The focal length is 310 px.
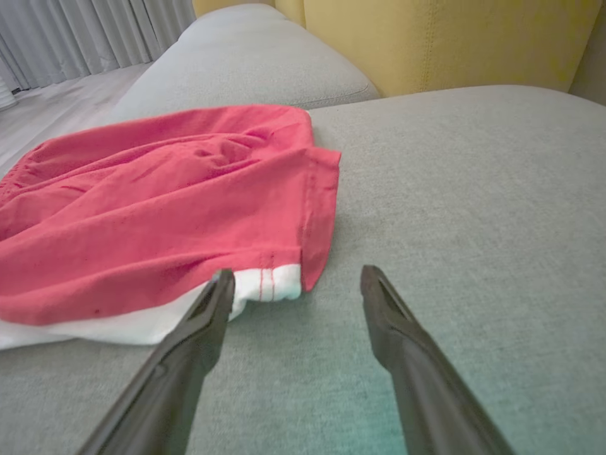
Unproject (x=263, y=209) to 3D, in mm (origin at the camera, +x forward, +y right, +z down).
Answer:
(177, -22, -10)

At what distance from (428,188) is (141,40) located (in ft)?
12.408

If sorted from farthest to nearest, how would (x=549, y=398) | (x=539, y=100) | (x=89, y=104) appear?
(x=89, y=104)
(x=539, y=100)
(x=549, y=398)

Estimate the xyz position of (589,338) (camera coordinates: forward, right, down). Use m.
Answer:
(0.131, 0.124, 0.048)

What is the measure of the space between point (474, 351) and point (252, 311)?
10.4 cm

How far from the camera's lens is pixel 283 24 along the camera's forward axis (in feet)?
3.864

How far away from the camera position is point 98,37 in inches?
118.45

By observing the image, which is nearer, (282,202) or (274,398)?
(274,398)

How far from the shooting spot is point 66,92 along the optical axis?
2.669 meters

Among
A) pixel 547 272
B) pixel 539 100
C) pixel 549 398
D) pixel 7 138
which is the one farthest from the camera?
pixel 7 138

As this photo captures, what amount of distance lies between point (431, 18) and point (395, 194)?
0.407 meters

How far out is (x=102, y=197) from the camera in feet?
0.626

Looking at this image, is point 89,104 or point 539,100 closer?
point 539,100

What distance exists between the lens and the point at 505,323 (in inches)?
5.51

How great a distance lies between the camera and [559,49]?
51.1cm

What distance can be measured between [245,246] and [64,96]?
3.271m

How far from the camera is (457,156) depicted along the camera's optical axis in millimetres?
253

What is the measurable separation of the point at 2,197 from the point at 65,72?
390.7 cm

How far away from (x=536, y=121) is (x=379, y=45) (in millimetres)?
407

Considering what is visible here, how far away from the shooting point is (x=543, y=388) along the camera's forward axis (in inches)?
4.65

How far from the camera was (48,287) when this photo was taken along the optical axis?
0.496ft

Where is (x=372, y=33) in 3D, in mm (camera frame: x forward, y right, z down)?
(643, 135, -379)
